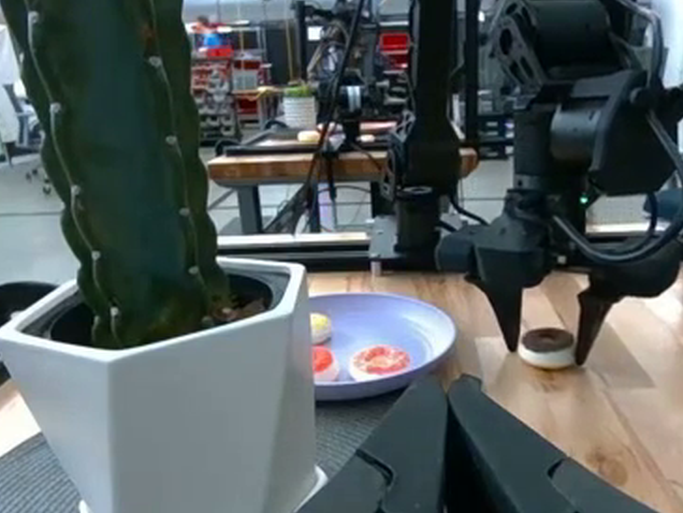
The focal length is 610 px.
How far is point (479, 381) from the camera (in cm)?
47.6
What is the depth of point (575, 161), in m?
0.407
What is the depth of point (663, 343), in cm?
53.0
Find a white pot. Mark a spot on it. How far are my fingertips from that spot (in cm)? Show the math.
Where the fingertips would meet: pixel (452, 411), depth ≈ 11.0 cm
White pot: pixel (176, 418), depth ≈ 25.0 cm
Forward = object depth - fingertip depth = 25.0 - 11.0 = 14.0 cm
Right of the fingertips ≈ -10.1 cm
Down from the fingertips ≈ 2.7 cm
Total distance = √(forward² + right² + down²) = √(14.0² + (-10.1)² + 2.7²) = 17.5 cm
